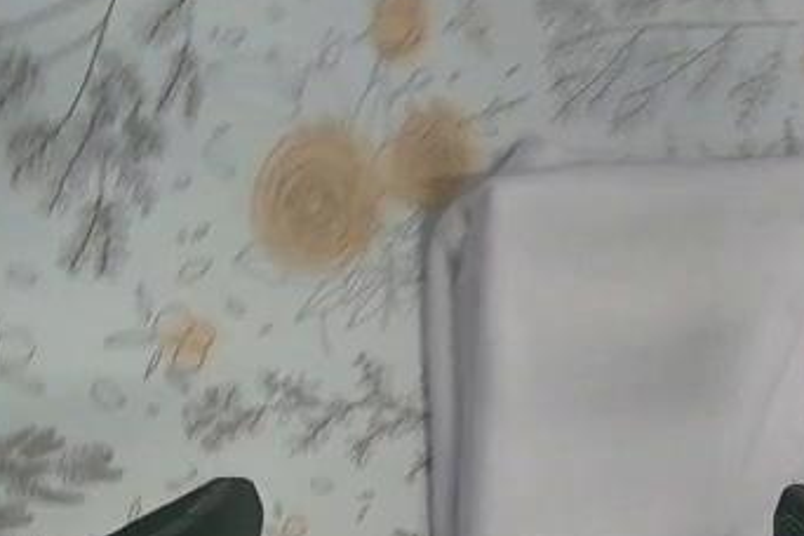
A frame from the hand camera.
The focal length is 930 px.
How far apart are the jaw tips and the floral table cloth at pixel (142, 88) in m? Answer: 0.134 meters
